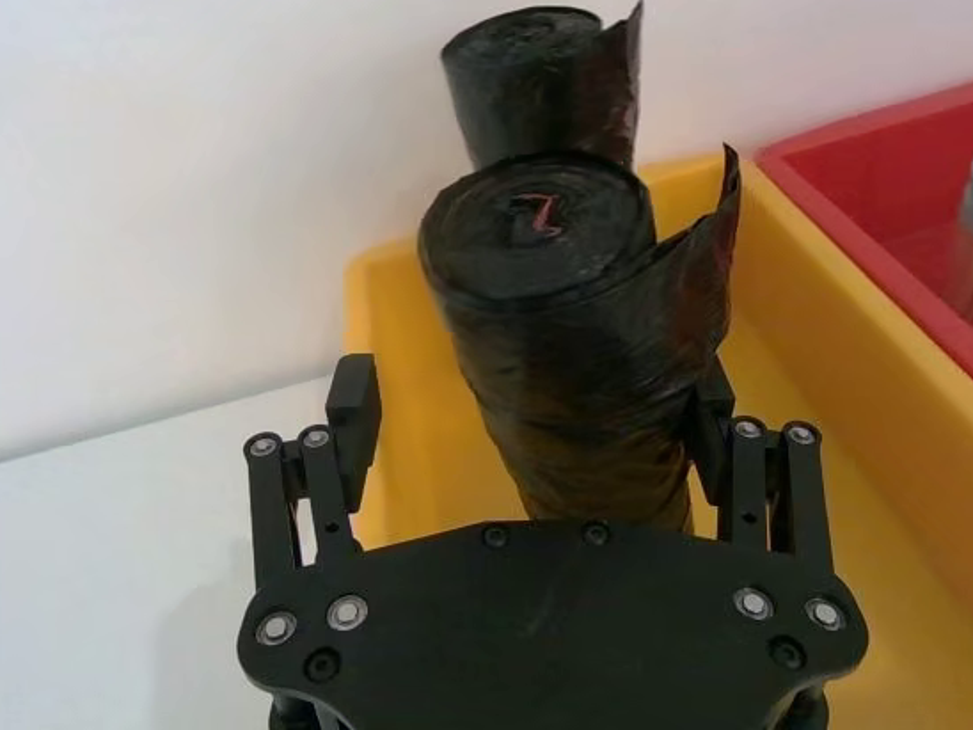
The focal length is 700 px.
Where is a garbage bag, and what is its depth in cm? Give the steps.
Position in the image: (542, 80)
Endpoints: (448, 83), (636, 80)
Span in the image = √((636 - 448)² + (83 - 80)²) = 188 px
True span ≈ 5.7 cm
Distance from the camera = focal length · true span / span in the image = 700 · 5.7 / 188 = 21.2 cm
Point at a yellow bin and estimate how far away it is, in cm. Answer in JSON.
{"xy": [954, 512], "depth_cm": 20.8}
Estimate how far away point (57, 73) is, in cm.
22.8
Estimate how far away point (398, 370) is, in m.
0.304
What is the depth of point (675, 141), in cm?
30.8
